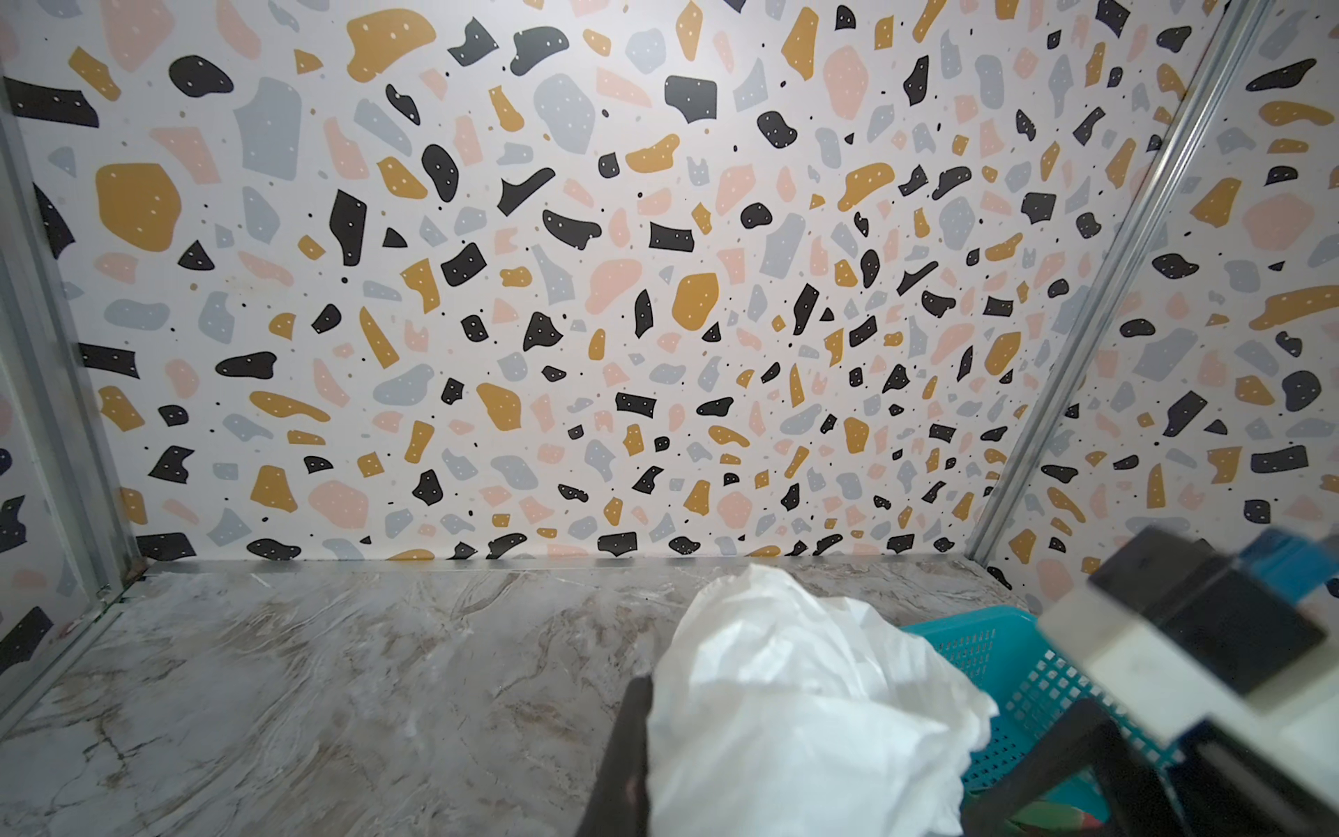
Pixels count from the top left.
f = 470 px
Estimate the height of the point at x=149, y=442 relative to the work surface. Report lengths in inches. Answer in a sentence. Its height is 4.8 in.
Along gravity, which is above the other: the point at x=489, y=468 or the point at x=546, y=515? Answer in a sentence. The point at x=489, y=468 is higher.
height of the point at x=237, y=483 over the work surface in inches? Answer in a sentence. Its height is 3.1 in.
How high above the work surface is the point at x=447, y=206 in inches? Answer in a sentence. Its height is 14.5 in.
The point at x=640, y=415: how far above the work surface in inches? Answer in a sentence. It's 7.1 in up.
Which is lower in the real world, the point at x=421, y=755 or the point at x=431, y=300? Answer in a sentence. It's the point at x=421, y=755.
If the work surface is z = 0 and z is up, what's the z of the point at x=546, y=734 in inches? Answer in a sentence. Its height is 0.0 in.
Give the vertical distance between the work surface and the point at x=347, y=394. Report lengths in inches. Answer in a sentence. Its height is 7.1 in.
